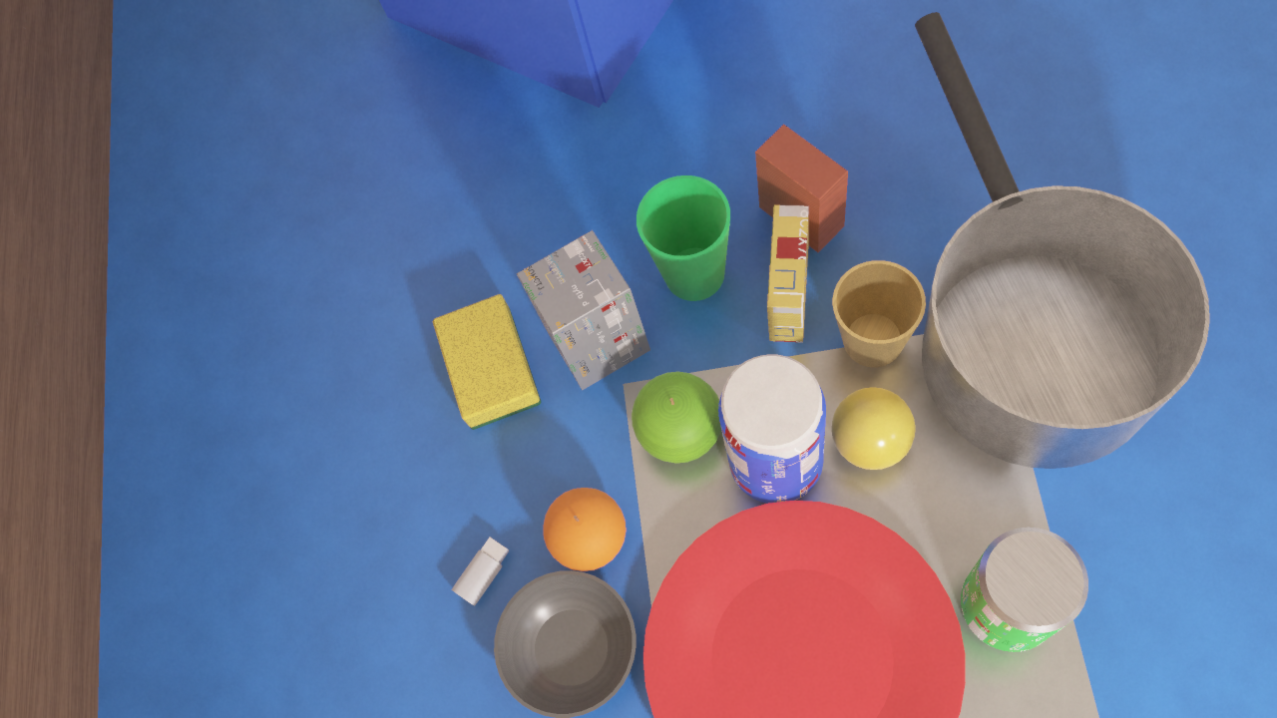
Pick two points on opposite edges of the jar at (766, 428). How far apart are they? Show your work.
Real size ≈ 7.4 cm
Opposite edges: (723, 434), (824, 422)
Apparent size = √((824 − 723)² + (434 − 422)²) = 102 px
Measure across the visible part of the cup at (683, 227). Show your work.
Real size ≈ 11.0 cm
Opposite edges: (683, 176), (683, 298)
Apparent size = 298 − 176 = 122 px
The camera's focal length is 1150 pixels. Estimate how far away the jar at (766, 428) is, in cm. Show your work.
Depth = focal length × real size ÷ apparent size = 1150 × 7.4 ÷ 102 = 83.4 cm
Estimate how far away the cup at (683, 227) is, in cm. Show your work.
Depth = focal length × real size ÷ apparent size = 1150 × 11.0 ÷ 122 = 103.7 cm
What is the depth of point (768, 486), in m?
0.900
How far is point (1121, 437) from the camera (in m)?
0.883
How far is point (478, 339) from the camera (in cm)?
101.5
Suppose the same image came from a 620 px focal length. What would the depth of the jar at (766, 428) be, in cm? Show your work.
Depth = focal length × real size ÷ apparent size = 620 × 7.4 ÷ 102 = 45.0 cm
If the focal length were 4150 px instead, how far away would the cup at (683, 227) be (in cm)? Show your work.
Depth = focal length × real size ÷ apparent size = 4150 × 11.0 ÷ 122 = 374.2 cm
